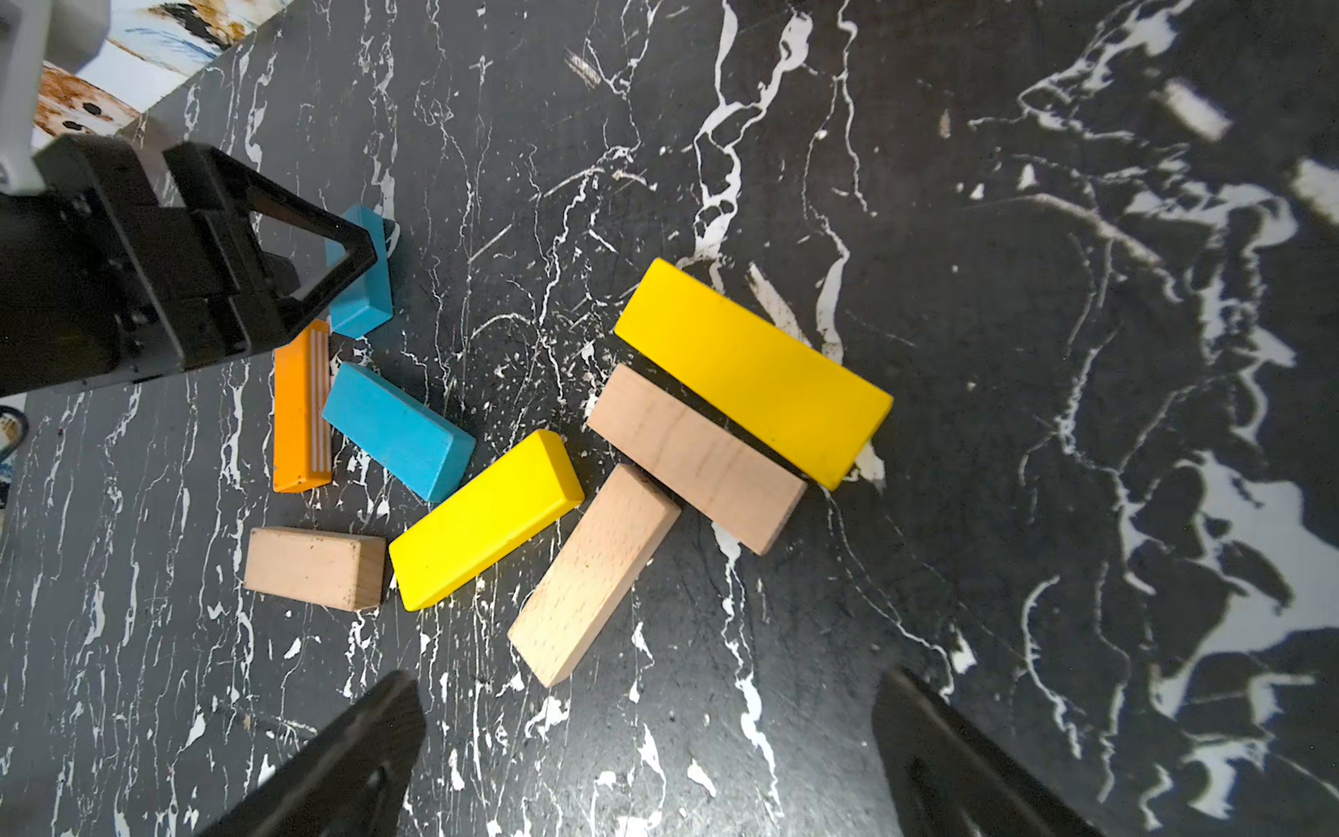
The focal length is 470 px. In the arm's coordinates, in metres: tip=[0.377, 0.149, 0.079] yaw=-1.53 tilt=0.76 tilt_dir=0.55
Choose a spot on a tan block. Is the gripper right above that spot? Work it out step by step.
Tan block: pixel (695, 458)
Spot straight below the gripper: (738, 624)
Error right in the image ≈ -0.008 m
Error up in the image ≈ 0.050 m
Image right, in the arm's axes = (cos(yaw), sin(yaw)) = (cos(-1.53), sin(-1.53)) = (0.041, -0.999)
Image up, in the arm's axes = (-sin(yaw), cos(yaw)) = (0.999, 0.041)
Move = error right × image right + error up × image up = -0.008 × (0.041, -0.999) + 0.050 × (0.999, 0.041) = (0.050, 0.010) m
Goal = tip + move = (0.377, 0.149) + (0.050, 0.010) = (0.427, 0.159) m
Distance to move = √(0.050² + 0.010²) = 0.051 m
Lined up (within 0.02 m)? 0.051 ≥ 0.02, so no
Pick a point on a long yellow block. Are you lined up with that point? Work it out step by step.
Long yellow block: pixel (754, 374)
Spot straight below the gripper: (738, 624)
Error right in the image ≈ 0.012 m
Error up in the image ≈ 0.074 m
Image right, in the arm's axes = (cos(yaw), sin(yaw)) = (cos(-1.53), sin(-1.53)) = (0.041, -0.999)
Image up, in the arm's axes = (-sin(yaw), cos(yaw)) = (0.999, 0.041)
Move = error right × image right + error up × image up = 0.012 × (0.041, -0.999) + 0.074 × (0.999, 0.041) = (0.074, -0.009) m
Goal = tip + move = (0.377, 0.149) + (0.074, -0.009) = (0.451, 0.140) m
Distance to move = √(0.074² + (-0.009)²) = 0.075 m
Lined up (within 0.02 m)? 0.075 ≥ 0.02, so no
